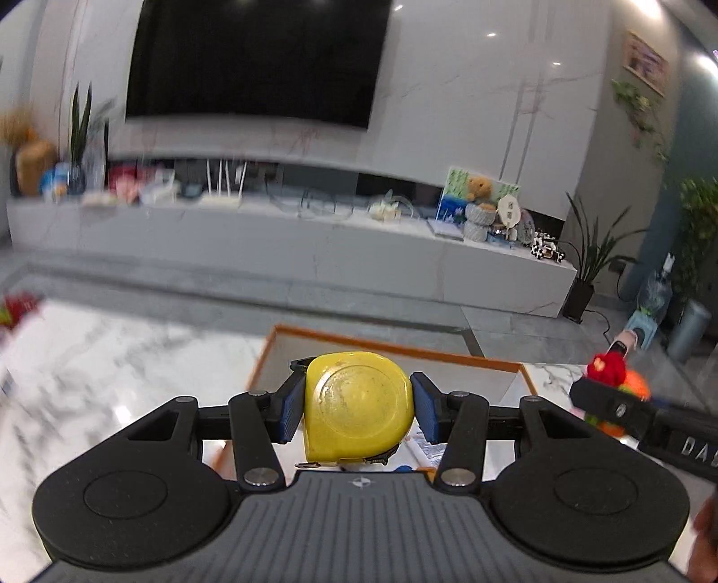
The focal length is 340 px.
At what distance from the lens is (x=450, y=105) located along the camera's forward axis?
1.312 metres

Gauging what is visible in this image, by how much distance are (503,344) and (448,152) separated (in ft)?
2.991

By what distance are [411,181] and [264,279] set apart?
836mm

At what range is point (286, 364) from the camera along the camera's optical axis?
36.6cm

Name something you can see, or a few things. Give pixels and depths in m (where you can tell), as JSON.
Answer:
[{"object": "open orange box", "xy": [391, 348]}, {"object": "low TV bench", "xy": [292, 233], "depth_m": 1.364}, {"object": "yellow tape measure", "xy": [359, 406], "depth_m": 0.129}]

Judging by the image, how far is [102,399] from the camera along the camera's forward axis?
0.318 m

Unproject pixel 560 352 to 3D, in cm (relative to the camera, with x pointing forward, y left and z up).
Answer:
(135.8, -93.8, -24.6)

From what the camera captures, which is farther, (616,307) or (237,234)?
(616,307)

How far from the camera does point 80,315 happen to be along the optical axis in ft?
1.418

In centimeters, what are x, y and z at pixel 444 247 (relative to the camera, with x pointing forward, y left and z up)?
(141.9, -36.5, 22.7)

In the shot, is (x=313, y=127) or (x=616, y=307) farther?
(x=616, y=307)

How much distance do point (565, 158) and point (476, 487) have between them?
1902 millimetres

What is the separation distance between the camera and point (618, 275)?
1808 mm

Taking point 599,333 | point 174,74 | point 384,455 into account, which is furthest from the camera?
point 599,333

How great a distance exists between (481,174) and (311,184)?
831 mm

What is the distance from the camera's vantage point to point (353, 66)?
1.138 m

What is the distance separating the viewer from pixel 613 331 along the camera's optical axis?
1.639m

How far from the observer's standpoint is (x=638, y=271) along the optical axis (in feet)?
5.824
